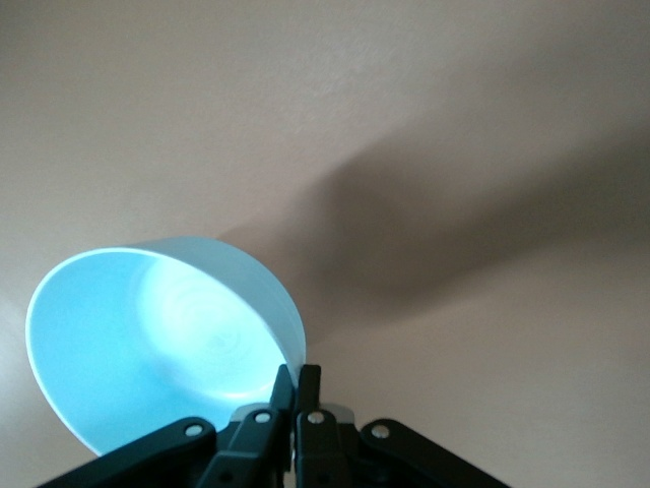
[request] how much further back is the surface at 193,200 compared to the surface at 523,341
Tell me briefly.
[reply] by 48 mm
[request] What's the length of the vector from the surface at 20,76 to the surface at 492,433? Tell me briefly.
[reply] About 485 mm, straight-line.
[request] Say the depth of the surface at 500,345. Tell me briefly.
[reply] Looks like 277 mm.
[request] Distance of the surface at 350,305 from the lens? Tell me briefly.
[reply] The camera is 307 mm from the surface at 350,305.
